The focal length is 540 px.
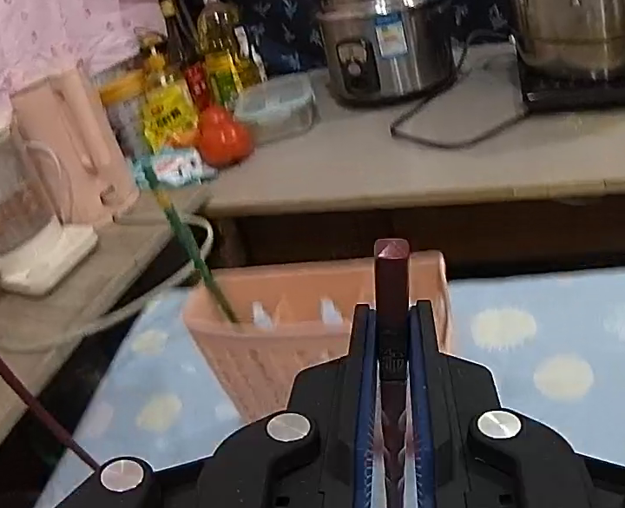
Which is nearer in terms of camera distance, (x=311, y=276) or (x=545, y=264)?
(x=311, y=276)

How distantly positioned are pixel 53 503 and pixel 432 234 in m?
0.642

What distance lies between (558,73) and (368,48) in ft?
1.086

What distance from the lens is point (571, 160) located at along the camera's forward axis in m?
0.633

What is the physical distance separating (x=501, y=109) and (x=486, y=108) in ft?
0.087

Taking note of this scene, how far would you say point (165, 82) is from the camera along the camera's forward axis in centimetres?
98.2

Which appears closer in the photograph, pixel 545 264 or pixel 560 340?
pixel 560 340

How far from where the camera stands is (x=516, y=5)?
72.7 centimetres

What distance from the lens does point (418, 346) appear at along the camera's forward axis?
104mm

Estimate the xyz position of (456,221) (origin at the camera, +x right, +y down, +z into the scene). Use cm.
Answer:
(21.4, -4.8, 78.5)

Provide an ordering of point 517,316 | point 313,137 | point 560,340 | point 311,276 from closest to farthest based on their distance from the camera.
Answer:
point 311,276
point 560,340
point 517,316
point 313,137

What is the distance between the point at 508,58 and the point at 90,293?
0.928 metres

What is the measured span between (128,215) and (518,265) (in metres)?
0.612

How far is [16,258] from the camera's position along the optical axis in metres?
0.670

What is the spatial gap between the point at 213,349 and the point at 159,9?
3.446 ft

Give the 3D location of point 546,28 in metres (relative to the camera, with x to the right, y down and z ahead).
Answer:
(0.346, -0.336, 0.700)

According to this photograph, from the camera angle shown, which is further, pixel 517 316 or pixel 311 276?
pixel 517 316

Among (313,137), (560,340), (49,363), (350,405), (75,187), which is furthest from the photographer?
(313,137)

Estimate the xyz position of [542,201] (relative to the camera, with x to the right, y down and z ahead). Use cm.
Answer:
(32.9, -7.1, 71.9)

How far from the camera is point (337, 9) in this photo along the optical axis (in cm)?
88.5

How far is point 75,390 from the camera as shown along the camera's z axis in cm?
73.5

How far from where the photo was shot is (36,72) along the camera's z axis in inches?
36.43

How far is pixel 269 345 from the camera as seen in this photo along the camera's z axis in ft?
1.184
